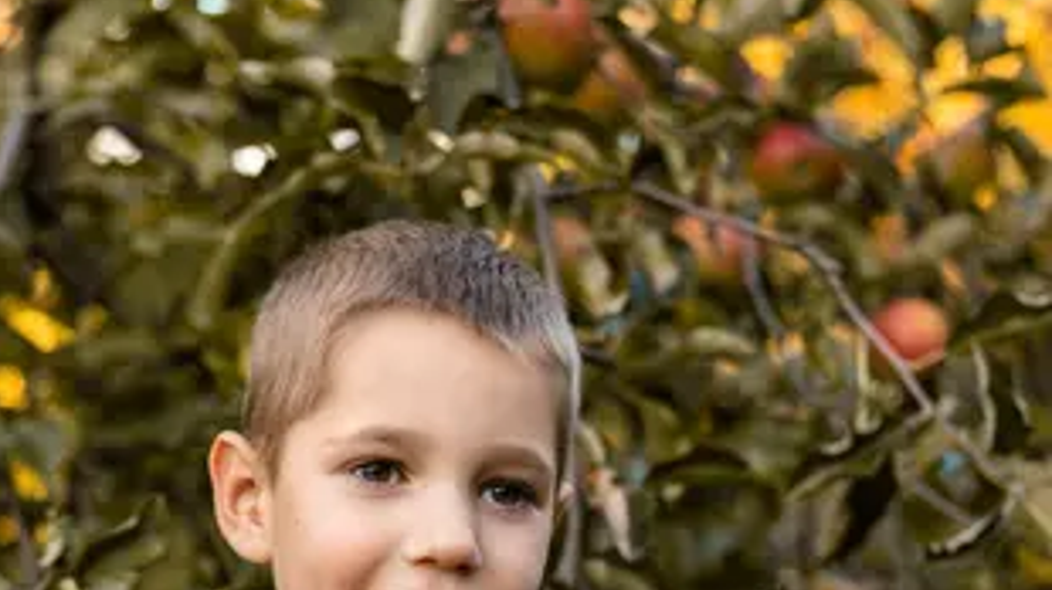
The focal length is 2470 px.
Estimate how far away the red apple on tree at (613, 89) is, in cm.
212.7
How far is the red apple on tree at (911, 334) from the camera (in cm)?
221.5
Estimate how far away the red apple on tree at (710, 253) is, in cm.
222.5
